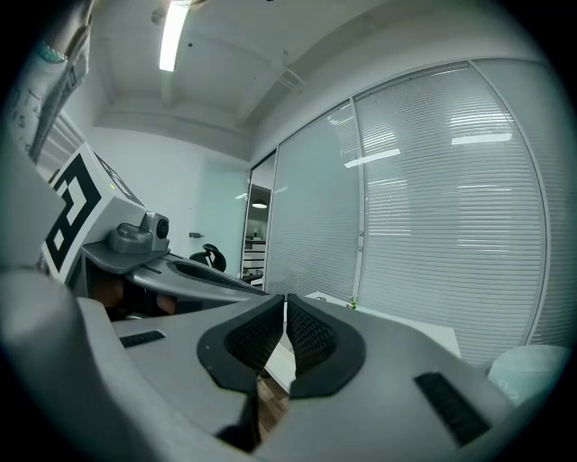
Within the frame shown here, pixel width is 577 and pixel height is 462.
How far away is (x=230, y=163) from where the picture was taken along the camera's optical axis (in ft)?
7.25

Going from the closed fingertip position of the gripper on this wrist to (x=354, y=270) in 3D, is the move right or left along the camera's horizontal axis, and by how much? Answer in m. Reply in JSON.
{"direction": "right", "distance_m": 0.433}

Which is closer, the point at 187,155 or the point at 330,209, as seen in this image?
the point at 330,209

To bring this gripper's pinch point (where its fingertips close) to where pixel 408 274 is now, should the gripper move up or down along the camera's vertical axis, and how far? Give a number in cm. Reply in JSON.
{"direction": "down", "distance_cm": 18.2}

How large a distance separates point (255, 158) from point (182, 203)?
1436mm

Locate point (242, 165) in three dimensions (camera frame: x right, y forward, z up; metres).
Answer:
(-0.847, 2.344, 1.212)

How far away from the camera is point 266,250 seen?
1624 mm

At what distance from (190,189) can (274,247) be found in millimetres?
1659

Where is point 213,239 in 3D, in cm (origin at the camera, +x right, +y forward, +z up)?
(-123.3, 207.6, -15.2)

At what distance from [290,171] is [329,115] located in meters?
0.69

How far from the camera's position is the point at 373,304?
2.249ft

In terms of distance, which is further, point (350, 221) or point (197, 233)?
point (197, 233)

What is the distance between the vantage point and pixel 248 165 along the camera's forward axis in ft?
7.88

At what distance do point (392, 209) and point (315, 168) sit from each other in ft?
2.46

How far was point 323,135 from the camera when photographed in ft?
3.63

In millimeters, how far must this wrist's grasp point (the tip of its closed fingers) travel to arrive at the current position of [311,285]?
1056

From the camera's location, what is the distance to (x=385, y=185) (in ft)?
2.31

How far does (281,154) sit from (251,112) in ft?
4.58

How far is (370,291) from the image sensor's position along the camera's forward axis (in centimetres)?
71.9

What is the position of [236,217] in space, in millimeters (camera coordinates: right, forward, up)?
(-908, 2310, 219)

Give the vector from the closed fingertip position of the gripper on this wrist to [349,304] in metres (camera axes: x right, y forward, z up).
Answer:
(0.357, 0.582, -0.372)

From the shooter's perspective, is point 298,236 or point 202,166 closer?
point 298,236

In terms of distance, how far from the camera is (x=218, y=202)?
83.39 inches

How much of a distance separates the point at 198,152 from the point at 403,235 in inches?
111.18

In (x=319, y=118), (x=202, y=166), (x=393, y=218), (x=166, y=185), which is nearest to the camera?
(x=393, y=218)

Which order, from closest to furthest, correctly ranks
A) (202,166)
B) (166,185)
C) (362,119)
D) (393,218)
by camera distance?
1. (393,218)
2. (362,119)
3. (166,185)
4. (202,166)

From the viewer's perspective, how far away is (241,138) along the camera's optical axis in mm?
2295
